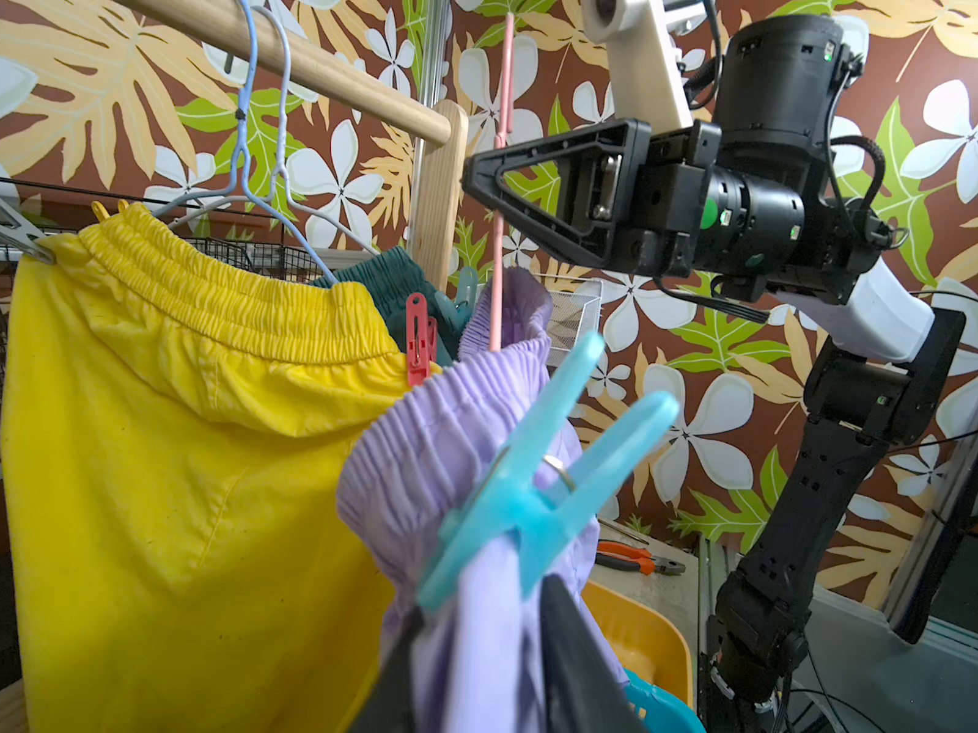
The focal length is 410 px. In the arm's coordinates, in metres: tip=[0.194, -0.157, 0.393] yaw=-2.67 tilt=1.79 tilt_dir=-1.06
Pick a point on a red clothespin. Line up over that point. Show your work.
Red clothespin: at (420, 324)
Where the gripper would land: (497, 595)
Error right in the picture ≈ -0.051 m
Error up in the picture ≈ 0.162 m
Picture right, in the arm's axes = (cos(yaw), sin(yaw)) = (cos(-2.67), sin(-2.67)) = (-0.891, -0.454)
Picture up, in the arm's axes = (-sin(yaw), cos(yaw)) = (0.454, -0.891)
Move = error right × picture right + error up × picture up = -0.051 × (-0.891, -0.454) + 0.162 × (0.454, -0.891) = (0.119, -0.121) m
New position = tip + move = (0.194, -0.157) + (0.119, -0.121) = (0.313, -0.278) m
Distance to move = √(0.119² + (-0.121)²) = 0.170 m
Lined up already (within 0.02 m)? 0.170 ≥ 0.02, so no
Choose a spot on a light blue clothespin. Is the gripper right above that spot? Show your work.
Light blue clothespin: at (518, 505)
Where the gripper would land: (497, 595)
Error right in the picture ≈ 0.000 m
Error up in the picture ≈ -0.005 m (as if seen from straight overhead; perspective puts the point's pixel above the landing spot)
Picture right, in the arm's axes = (cos(yaw), sin(yaw)) = (cos(-2.67), sin(-2.67)) = (-0.891, -0.454)
Picture up, in the arm's axes = (-sin(yaw), cos(yaw)) = (0.454, -0.891)
Move = error right × picture right + error up × picture up = 0.000 × (-0.891, -0.454) + (-0.005) × (0.454, -0.891) = (-0.002, 0.004) m
New position = tip + move = (0.194, -0.157) + (-0.002, 0.004) = (0.192, -0.153) m
Distance to move = √((-0.002)² + 0.004²) = 0.004 m
Lined up (within 0.02 m)? 0.004 < 0.02, so yes
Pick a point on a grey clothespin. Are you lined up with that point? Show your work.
Grey clothespin: at (24, 240)
Where the gripper would land: (497, 595)
Error right in the picture ≈ -0.362 m
Error up in the picture ≈ 0.239 m
Picture right, in the arm's axes = (cos(yaw), sin(yaw)) = (cos(-2.67), sin(-2.67)) = (-0.891, -0.454)
Picture up, in the arm's axes = (-sin(yaw), cos(yaw)) = (0.454, -0.891)
Move = error right × picture right + error up × picture up = -0.362 × (-0.891, -0.454) + 0.239 × (0.454, -0.891) = (0.431, -0.049) m
New position = tip + move = (0.194, -0.157) + (0.431, -0.049) = (0.625, -0.206) m
Distance to move = √(0.431² + (-0.049)²) = 0.434 m
Lined up (within 0.02 m)? 0.434 ≥ 0.02, so no
